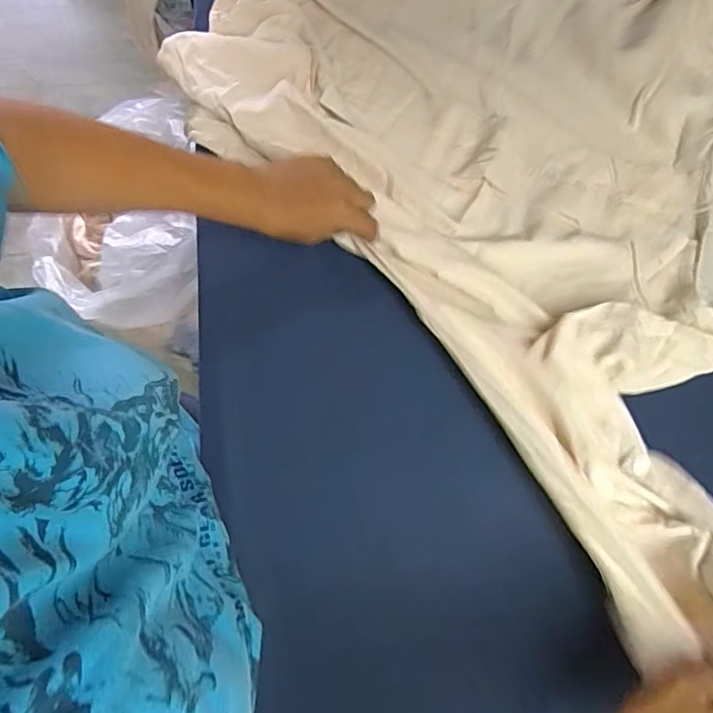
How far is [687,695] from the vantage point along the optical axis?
35.2 cm

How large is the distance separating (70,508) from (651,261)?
0.523 metres

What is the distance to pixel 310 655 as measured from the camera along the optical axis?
0.456 m

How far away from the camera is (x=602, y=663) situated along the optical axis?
43.3 cm

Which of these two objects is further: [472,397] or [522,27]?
[522,27]

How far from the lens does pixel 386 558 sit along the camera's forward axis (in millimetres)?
498

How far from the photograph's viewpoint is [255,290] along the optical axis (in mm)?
488

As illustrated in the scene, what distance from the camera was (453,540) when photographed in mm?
499

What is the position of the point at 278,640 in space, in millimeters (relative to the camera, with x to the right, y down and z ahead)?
(-72, 241, 457)

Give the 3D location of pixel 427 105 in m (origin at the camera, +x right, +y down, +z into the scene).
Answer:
(0.067, -0.260, 0.543)

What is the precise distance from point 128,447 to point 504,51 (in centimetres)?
56.2

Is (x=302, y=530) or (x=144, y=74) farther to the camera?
(x=144, y=74)

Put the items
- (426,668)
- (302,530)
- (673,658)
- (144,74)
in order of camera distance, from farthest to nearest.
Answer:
(144,74) > (302,530) > (426,668) > (673,658)

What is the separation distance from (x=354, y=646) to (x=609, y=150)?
0.520 m

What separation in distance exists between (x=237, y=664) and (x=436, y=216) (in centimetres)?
40.2

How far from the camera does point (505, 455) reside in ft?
1.635

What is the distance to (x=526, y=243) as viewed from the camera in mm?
507

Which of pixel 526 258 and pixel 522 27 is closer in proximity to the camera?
pixel 526 258

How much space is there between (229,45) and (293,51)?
0.067 metres

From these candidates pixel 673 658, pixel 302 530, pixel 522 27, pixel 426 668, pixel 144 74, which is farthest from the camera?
pixel 144 74

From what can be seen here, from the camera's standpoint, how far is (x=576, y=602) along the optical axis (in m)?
0.458

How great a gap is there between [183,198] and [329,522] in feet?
1.054

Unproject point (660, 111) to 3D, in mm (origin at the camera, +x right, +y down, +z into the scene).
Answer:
(287, -241, 551)
